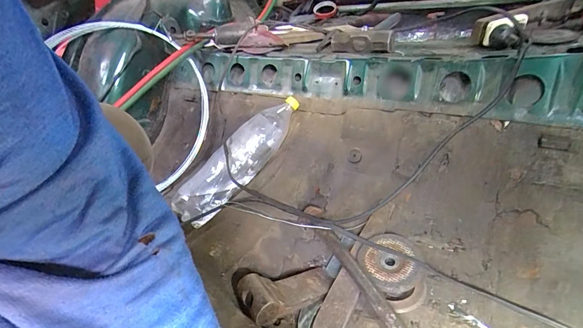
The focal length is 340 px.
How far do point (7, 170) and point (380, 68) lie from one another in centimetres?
61.6

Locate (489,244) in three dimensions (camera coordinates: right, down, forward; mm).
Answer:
(305, 123, 519)

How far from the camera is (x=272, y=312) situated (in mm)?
447

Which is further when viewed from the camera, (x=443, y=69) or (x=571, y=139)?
(x=443, y=69)

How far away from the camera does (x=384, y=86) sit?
0.670 meters

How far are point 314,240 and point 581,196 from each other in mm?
402

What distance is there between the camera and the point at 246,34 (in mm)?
848

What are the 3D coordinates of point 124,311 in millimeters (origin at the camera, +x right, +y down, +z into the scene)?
(-83, 73, 168)

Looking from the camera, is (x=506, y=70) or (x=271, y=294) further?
(x=506, y=70)

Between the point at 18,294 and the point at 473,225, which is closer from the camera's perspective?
the point at 18,294

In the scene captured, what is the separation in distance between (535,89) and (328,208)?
1.259ft

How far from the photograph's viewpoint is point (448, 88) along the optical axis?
1.958 ft

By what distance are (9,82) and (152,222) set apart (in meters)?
0.100

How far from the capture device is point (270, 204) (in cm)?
60.8

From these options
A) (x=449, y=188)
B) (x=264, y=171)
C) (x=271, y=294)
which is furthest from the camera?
(x=264, y=171)

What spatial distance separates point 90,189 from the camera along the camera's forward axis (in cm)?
18.7

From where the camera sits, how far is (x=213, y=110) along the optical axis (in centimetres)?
91.9

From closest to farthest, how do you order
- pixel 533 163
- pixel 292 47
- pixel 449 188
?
1. pixel 533 163
2. pixel 449 188
3. pixel 292 47

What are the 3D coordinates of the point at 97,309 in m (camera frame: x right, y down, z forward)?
(-0.095, 0.071, 0.166)

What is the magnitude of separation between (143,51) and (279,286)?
30.83 inches

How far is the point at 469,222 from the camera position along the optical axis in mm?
544

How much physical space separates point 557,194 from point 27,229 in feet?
2.016

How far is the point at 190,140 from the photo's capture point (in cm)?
94.3
